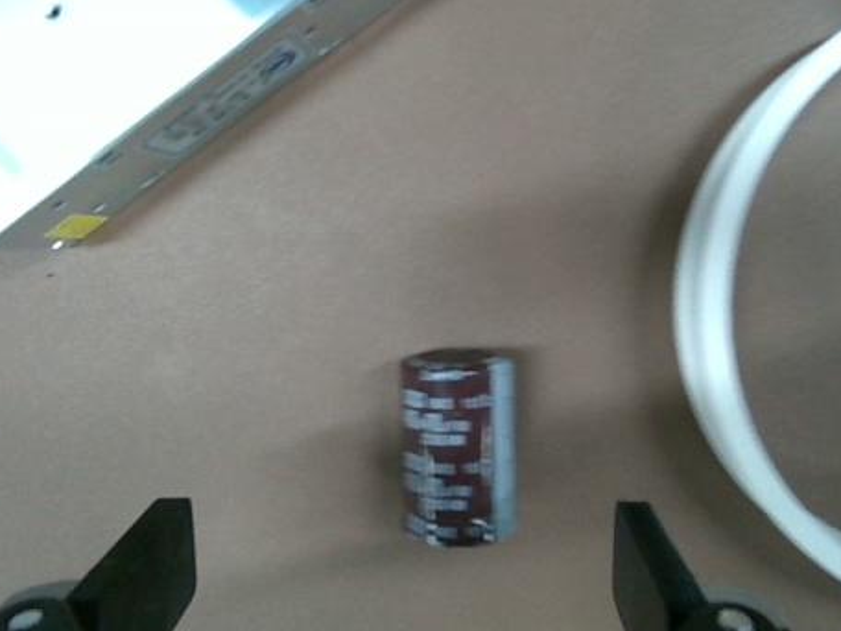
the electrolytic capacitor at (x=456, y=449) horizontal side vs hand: right
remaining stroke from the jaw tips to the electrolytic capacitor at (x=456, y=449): 1.5 centimetres
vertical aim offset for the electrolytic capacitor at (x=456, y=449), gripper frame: 1.7 centimetres up
